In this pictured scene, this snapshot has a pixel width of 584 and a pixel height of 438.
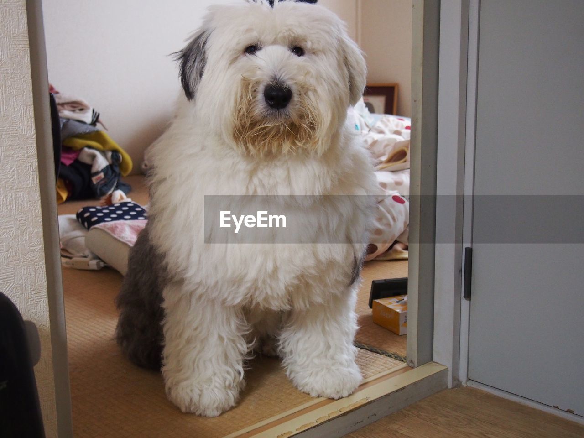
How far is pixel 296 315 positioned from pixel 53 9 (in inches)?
145

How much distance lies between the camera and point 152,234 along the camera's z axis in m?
1.47

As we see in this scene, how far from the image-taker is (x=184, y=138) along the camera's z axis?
1426 mm

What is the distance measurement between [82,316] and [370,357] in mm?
1084

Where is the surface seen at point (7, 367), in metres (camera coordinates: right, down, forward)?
(-0.36, 0.19, 0.75)

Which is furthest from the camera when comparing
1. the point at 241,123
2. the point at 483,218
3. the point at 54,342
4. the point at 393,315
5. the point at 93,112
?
the point at 93,112

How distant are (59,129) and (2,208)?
880 mm

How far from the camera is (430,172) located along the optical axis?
163cm

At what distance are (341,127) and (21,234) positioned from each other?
2.44ft

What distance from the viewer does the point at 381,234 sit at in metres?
2.78

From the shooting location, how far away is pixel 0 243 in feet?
3.12

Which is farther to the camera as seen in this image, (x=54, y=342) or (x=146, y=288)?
(x=146, y=288)

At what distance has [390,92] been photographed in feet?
19.0

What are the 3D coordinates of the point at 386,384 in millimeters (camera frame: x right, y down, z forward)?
(256, 451, 1603)

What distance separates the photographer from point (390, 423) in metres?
1.52

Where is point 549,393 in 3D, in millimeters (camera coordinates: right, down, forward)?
(656, 445, 1502)

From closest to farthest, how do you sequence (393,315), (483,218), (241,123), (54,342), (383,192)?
(54,342), (241,123), (483,218), (393,315), (383,192)

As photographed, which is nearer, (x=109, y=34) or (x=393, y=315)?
(x=393, y=315)

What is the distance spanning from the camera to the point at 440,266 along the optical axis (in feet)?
5.48

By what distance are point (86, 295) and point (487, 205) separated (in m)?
1.64

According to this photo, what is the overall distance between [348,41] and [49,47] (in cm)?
362

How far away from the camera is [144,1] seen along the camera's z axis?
4.74 meters

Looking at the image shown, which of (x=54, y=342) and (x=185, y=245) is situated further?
(x=185, y=245)
